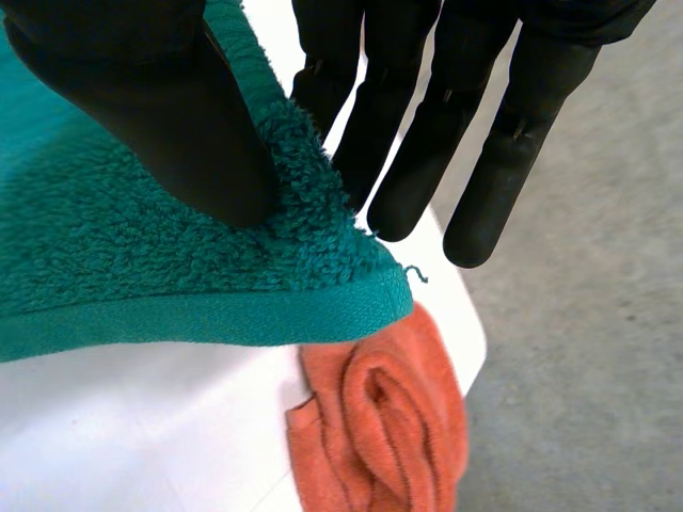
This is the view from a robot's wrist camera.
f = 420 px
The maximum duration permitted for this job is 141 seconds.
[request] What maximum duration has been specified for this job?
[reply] 141 seconds
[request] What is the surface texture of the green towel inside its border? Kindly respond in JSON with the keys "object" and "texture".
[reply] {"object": "green towel", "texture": "fluffy looped pile"}
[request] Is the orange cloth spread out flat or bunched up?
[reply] Bunched up
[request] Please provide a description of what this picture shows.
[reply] A black robotic hand is positioned over the corner of a piece of fabric on a white surface, with another piece of fabric lying nearby and a grey floor visible to the right.
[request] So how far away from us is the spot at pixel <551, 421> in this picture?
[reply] approx. 691 mm
